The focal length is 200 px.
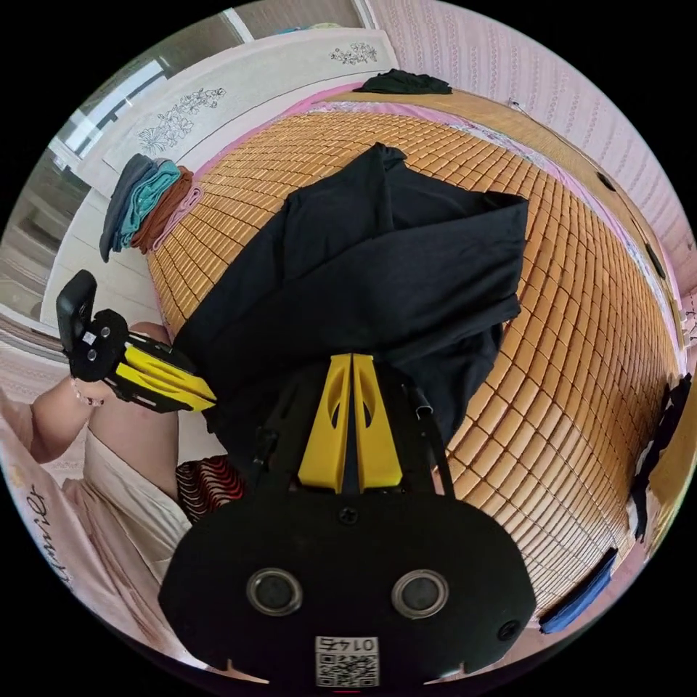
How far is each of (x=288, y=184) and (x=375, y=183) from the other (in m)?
0.187

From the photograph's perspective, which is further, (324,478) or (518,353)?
(518,353)

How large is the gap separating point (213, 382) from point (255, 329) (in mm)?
96

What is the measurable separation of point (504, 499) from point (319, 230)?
397 millimetres

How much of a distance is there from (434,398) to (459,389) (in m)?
0.027

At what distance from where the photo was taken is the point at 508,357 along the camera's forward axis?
0.619 ft

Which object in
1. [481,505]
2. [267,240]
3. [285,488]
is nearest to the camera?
[285,488]

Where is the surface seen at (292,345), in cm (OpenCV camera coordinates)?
(-6.3, -1.1, 22.3)

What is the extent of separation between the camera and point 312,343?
21.9 cm

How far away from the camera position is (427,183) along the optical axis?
0.247 meters

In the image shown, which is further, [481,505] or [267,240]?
[267,240]

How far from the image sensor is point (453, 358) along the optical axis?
0.612 ft

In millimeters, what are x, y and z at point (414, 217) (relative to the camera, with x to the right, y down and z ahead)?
(90, -189, 234)

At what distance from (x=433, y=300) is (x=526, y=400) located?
15.5 cm

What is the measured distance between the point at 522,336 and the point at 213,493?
56.2 cm

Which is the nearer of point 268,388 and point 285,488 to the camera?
point 285,488

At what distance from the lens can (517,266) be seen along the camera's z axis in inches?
7.48

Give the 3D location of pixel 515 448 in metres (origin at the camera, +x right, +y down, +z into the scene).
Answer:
(0.183, 0.101, 0.165)

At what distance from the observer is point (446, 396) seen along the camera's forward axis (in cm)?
18.3

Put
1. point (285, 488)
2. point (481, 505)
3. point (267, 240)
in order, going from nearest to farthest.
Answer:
point (285, 488) < point (481, 505) < point (267, 240)

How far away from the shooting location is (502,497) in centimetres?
15.5

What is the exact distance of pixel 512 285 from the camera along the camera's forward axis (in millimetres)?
188

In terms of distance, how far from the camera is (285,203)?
10.57 inches
